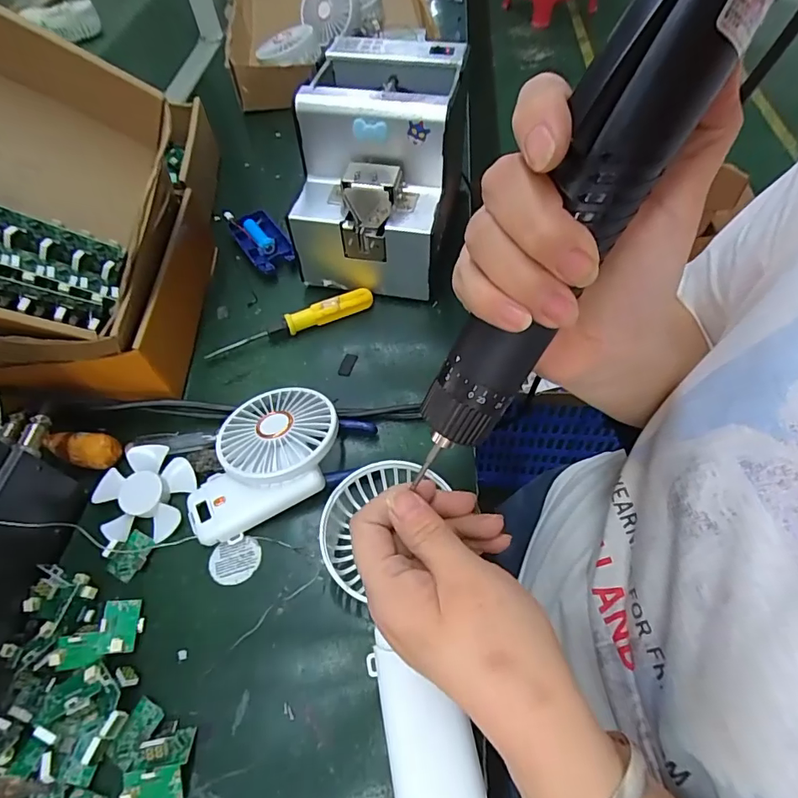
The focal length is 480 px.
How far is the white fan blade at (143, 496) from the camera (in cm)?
35.3
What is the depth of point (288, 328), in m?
0.43
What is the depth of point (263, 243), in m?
0.50
